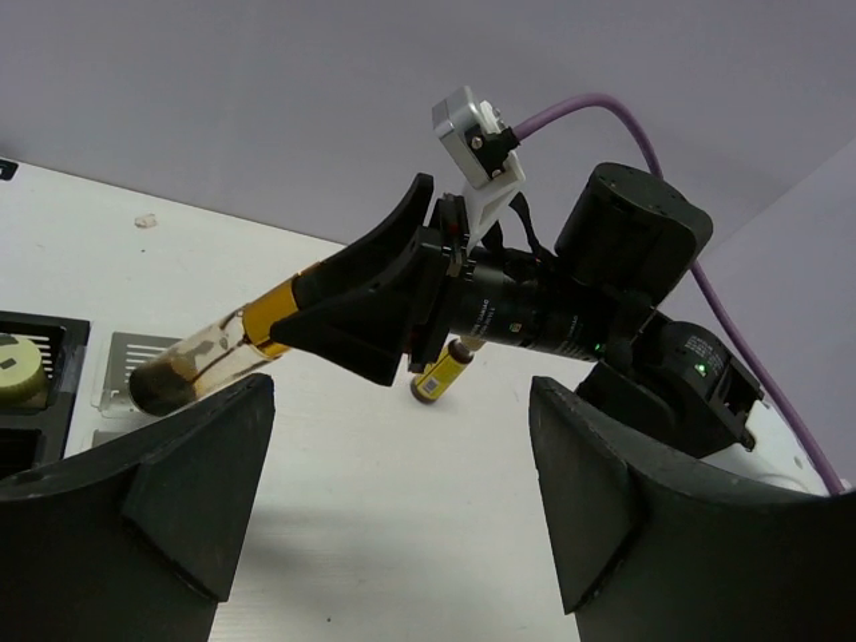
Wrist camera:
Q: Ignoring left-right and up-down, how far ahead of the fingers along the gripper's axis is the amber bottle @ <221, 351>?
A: Around 13 centimetres forward.
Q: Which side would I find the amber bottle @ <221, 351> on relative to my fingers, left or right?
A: Going by the photo, left.
